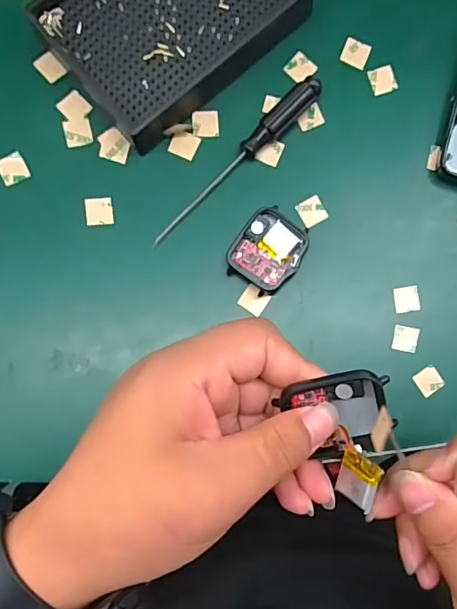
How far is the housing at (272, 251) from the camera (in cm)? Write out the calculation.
Edge pixels: (291, 220), (247, 282)
Physical size across the line of sight ≈ 4.5 cm
Size in pixels = √((291 - 247)² + (282 - 220)²) = 76 px
Focal length ≈ 490 px
Distance from the camera = focal length × physical size / size in pixels = 490 × 4.5 / 76 = 29.0 cm
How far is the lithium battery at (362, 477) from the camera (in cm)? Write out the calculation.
Edge pixels: (348, 447), (369, 515)
Physical size across the line of sight ≈ 3.0 cm
Size in pixels = √((369 - 348)² + (515 - 447)²) = 71 px
Distance from the camera = focal length × physical size / size in pixels = 490 × 3.0 / 71 = 20.7 cm
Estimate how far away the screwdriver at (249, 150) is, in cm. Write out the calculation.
Edge pixels: (154, 244), (319, 79)
Physical size across the line of sight ≈ 13.8 cm
Size in pixels = √((319 - 154)² + (244 - 79)²) = 233 px
Distance from the camera = focal length × physical size / size in pixels = 490 × 13.8 / 233 = 29.0 cm
